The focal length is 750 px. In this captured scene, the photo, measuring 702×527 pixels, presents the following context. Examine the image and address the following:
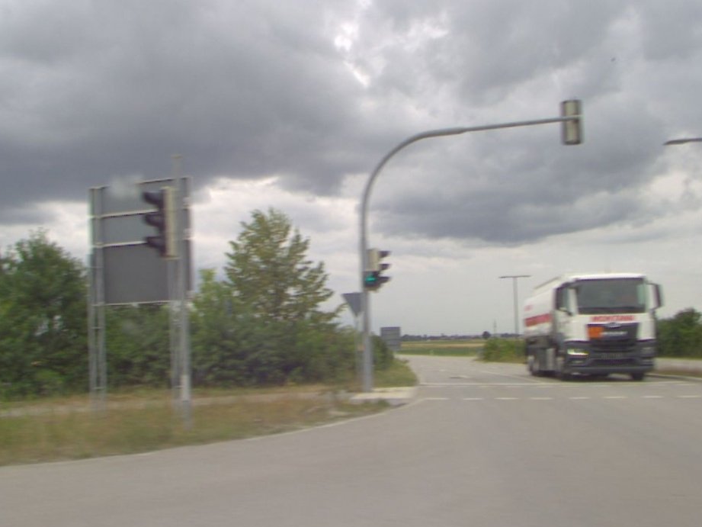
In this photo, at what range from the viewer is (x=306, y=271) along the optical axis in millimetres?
24330

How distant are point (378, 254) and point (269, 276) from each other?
6.73 meters

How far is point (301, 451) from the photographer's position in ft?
28.7

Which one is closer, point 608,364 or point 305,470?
point 305,470

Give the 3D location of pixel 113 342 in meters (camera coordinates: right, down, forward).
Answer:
(-6.43, 2.04, 19.78)

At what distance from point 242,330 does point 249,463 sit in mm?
12742

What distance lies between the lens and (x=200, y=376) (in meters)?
20.7

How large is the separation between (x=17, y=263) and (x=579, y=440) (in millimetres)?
16379

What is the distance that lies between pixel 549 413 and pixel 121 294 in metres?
7.59

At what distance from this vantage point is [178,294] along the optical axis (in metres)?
12.4

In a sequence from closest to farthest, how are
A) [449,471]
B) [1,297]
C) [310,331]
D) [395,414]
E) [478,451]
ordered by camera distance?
[449,471] → [478,451] → [395,414] → [1,297] → [310,331]

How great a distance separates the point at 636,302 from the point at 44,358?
17.0 meters

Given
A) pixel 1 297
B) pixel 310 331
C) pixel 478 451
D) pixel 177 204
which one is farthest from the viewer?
pixel 310 331

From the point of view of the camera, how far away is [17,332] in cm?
1885

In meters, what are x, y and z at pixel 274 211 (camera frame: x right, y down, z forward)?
(-2.50, -1.58, 24.19)

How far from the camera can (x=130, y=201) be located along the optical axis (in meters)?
13.0

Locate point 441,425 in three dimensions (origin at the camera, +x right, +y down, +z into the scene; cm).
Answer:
(134, 230, 1102)

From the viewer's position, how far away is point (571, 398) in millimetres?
15593

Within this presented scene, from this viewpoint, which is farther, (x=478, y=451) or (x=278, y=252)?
(x=278, y=252)

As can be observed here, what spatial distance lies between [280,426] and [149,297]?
3.28 meters

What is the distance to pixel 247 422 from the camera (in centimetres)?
1129

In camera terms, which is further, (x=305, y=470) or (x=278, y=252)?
(x=278, y=252)

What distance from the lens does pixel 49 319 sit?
19152 mm
